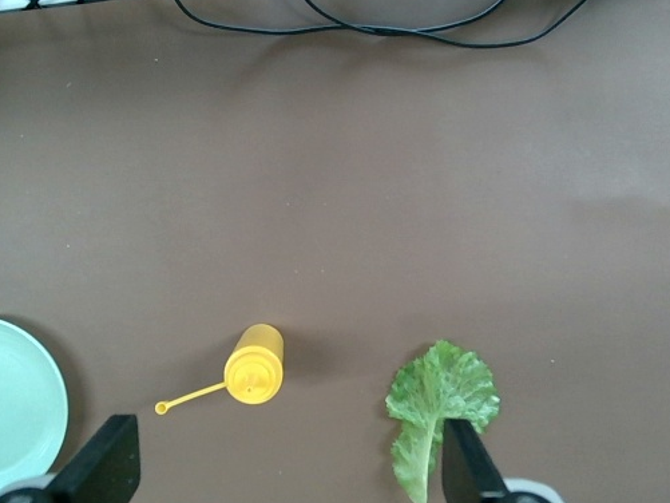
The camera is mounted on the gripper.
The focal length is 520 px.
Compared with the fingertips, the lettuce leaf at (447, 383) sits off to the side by 14.1 centimetres to the right.
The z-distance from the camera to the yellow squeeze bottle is 41.1 centimetres.
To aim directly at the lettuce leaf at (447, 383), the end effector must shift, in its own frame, down.
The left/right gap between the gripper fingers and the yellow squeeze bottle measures 4.8 centimetres to the left.
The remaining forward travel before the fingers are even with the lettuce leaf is 38.1 centimetres.
